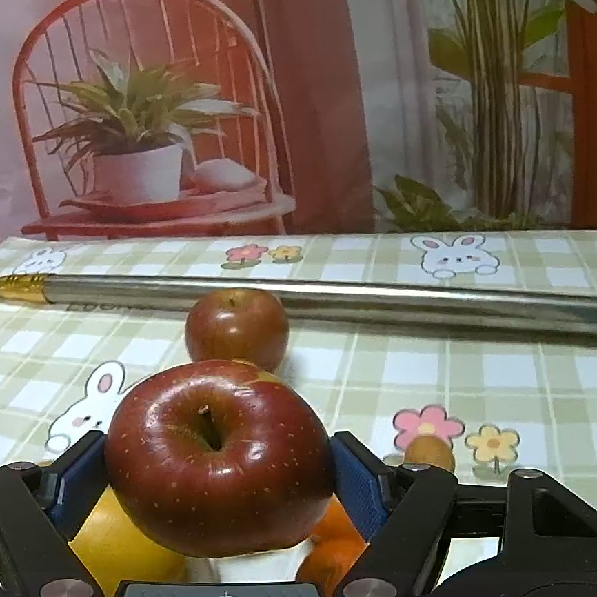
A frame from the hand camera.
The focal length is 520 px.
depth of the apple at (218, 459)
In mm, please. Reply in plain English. Along the camera's viewing axis, the apple at (218, 459) is 124 mm out.
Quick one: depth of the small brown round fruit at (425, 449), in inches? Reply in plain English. Along the camera's viewing axis, the small brown round fruit at (425, 449) is 9.3 in out.
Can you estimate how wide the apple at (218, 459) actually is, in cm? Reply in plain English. To fit around the apple at (218, 459), the fingers should spread 5.9 cm.
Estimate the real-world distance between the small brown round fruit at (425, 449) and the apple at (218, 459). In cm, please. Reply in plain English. A string stretched from the small brown round fruit at (425, 449) to the apple at (218, 459) would measure 15.3 cm.
